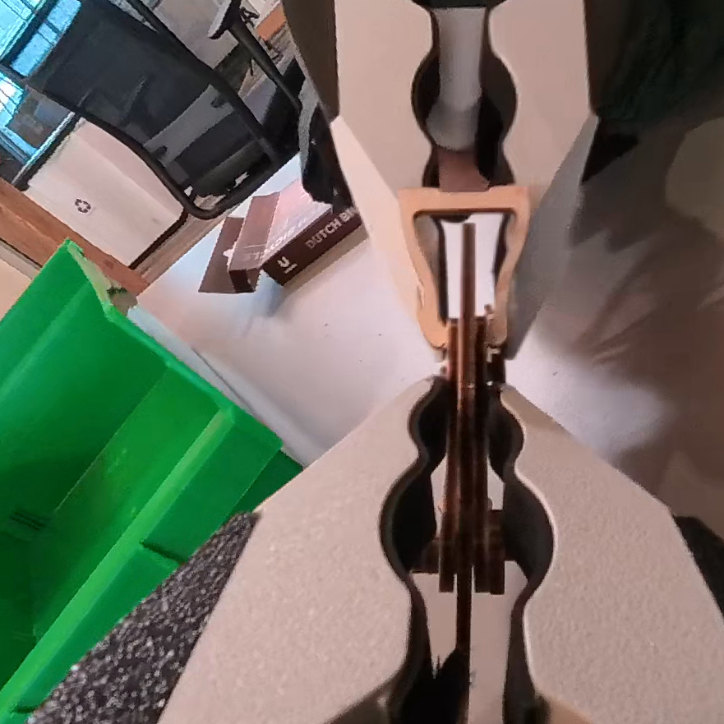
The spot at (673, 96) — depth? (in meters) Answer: 0.265 m
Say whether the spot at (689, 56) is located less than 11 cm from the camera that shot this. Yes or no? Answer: no
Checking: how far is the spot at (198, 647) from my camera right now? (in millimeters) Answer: 75 mm
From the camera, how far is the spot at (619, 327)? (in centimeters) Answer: 21.3 cm
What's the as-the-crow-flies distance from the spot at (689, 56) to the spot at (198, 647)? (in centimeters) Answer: 27.5 cm
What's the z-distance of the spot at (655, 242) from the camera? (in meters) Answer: 0.226 m
